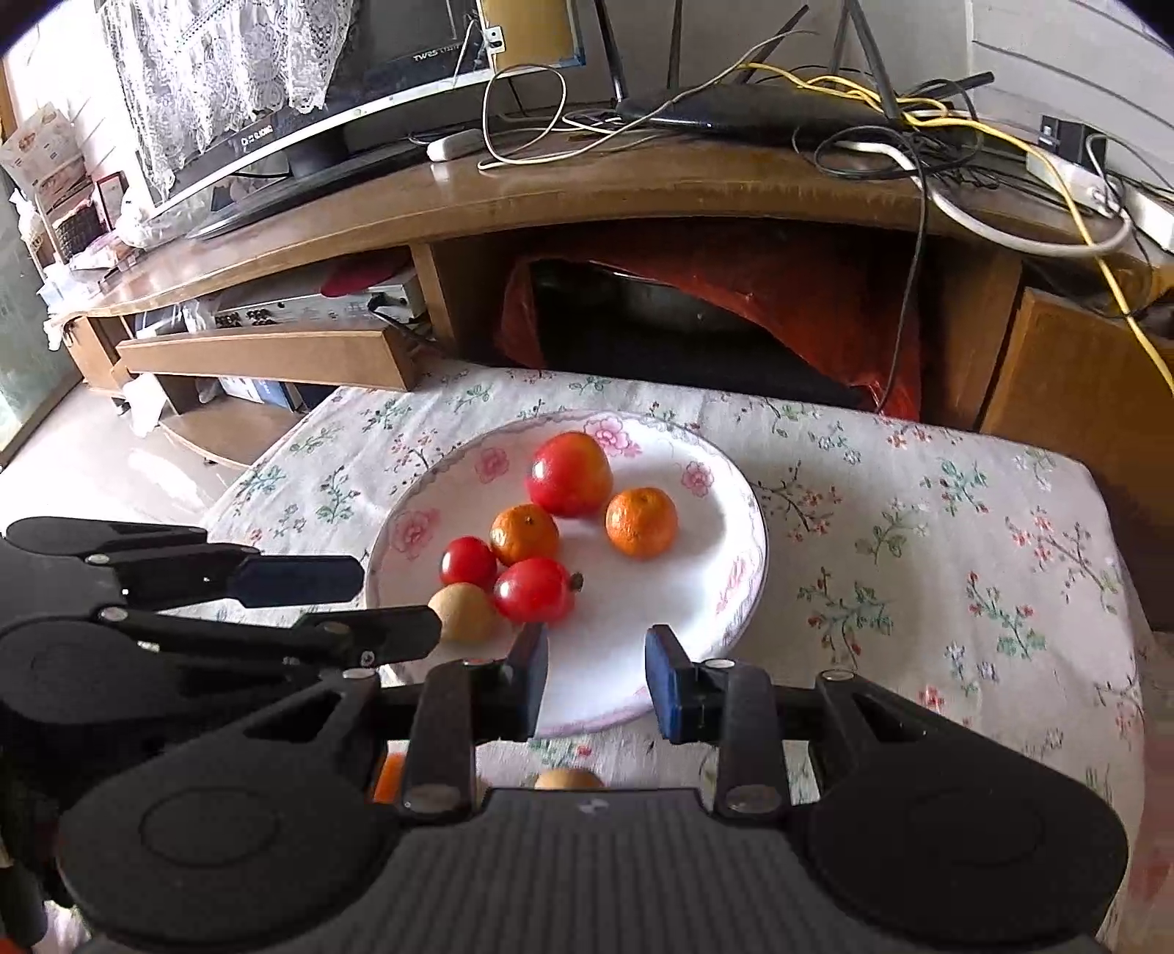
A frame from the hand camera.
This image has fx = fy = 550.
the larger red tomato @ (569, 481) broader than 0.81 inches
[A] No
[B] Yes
B

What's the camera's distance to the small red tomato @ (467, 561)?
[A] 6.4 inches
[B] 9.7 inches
B

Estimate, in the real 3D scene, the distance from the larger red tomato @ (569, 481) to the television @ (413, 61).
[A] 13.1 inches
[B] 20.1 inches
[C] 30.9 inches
B

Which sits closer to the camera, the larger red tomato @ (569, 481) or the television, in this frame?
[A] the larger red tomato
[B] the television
A

